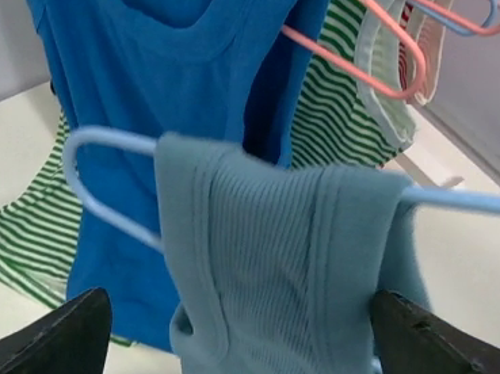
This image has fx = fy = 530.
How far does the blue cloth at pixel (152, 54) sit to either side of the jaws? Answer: Looks like 0.074 m left.
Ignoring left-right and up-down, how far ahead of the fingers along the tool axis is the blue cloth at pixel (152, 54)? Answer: Approximately 0.273 m.
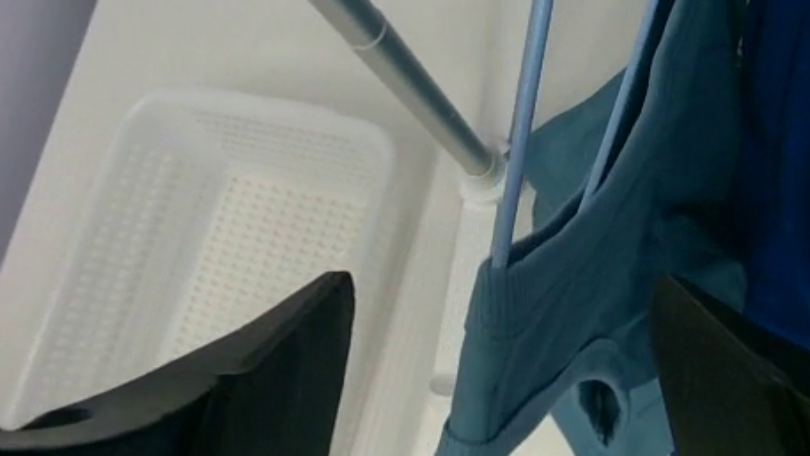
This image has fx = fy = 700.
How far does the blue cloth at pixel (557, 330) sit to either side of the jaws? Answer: Looks like 0.018 m right.
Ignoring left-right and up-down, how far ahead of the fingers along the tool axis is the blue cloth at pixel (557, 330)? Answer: Approximately 0.028 m.
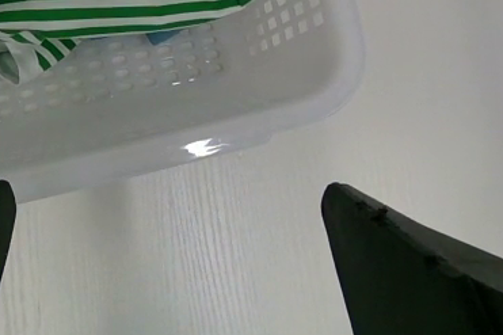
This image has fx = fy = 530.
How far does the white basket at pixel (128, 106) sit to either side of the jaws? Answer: Looks like 0.034 m left.
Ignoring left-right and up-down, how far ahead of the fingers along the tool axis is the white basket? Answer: Approximately 0.157 m.
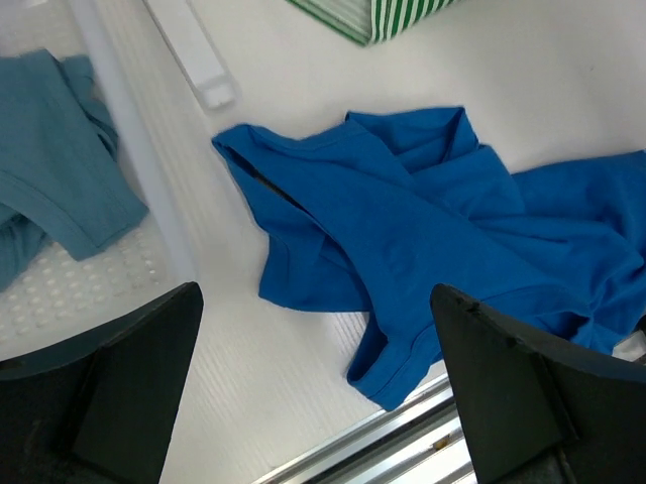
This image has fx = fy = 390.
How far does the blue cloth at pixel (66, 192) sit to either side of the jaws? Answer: Looks like 0.188 m left.
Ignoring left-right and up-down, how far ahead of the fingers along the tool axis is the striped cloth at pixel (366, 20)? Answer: Approximately 0.315 m.
